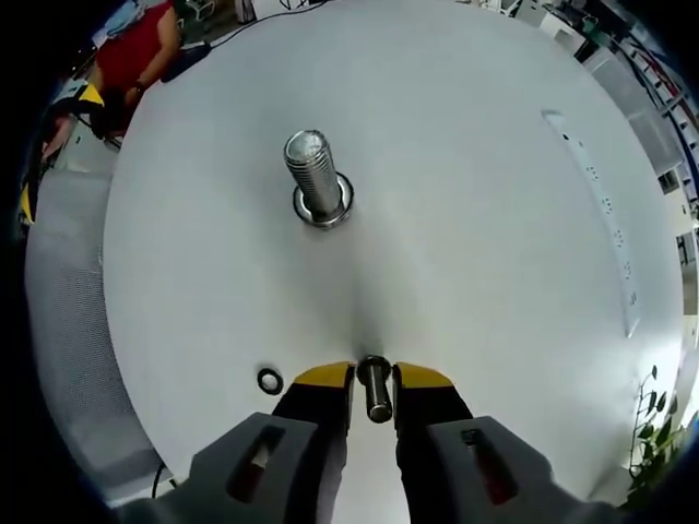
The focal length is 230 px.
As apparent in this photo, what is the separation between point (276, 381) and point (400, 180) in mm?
159

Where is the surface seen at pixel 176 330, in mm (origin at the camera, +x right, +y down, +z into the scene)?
(-147, 52, 136)

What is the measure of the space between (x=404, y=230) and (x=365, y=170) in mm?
51

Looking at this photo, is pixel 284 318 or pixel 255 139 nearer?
pixel 284 318

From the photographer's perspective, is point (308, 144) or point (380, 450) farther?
point (380, 450)

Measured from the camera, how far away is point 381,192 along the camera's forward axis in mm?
149

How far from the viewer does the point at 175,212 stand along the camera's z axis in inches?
5.97

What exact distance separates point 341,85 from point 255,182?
0.123 m

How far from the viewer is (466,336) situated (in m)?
0.134

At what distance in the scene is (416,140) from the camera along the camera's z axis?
0.156m

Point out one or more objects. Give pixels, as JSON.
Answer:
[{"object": "small bolt", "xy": [374, 391]}]

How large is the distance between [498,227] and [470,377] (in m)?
0.107

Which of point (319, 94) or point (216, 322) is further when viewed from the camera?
point (319, 94)

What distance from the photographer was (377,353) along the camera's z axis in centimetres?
13.4

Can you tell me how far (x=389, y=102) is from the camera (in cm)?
16.4

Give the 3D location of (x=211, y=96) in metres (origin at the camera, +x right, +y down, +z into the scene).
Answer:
(-0.177, -0.200, 0.175)

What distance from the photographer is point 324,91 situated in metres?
0.167

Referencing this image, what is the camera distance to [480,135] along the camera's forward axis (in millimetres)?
158
